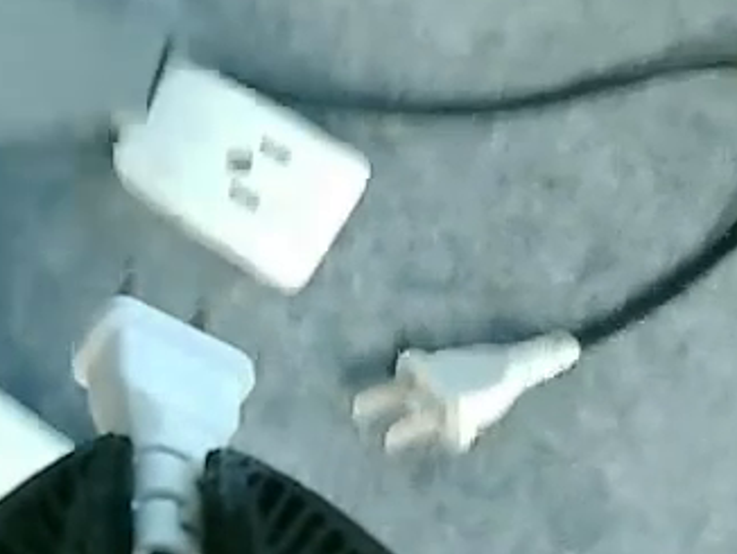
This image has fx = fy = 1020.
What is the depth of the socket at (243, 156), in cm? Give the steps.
True size ≈ 3.3 cm
Edge pixels: (192, 239), (276, 105)
Size in pixels = √((276 − 192)² + (239 − 105)²) = 158 px
Depth = focal length × true size ÷ size in pixels = 1020 × 3.3 ÷ 158 = 21.3 cm
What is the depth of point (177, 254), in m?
0.229
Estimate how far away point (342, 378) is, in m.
0.230
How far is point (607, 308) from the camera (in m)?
0.243
